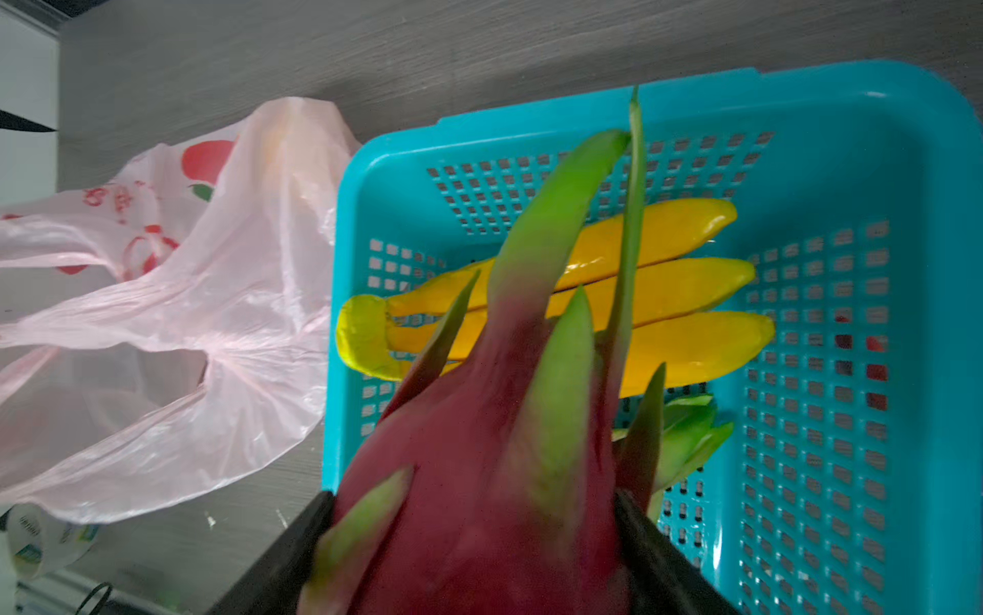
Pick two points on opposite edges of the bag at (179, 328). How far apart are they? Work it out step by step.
Real size ≈ 22.9 cm
Edge pixels: (179, 146), (179, 501)
Size in the image = 501 - 146 = 355 px
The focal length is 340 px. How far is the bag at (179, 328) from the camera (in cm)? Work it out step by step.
Depth = focal length × real size / size in the image = 340 × 22.9 / 355 = 21.9 cm
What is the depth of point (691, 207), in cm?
17.6
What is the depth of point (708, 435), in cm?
21.3
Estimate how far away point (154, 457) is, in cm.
21.7
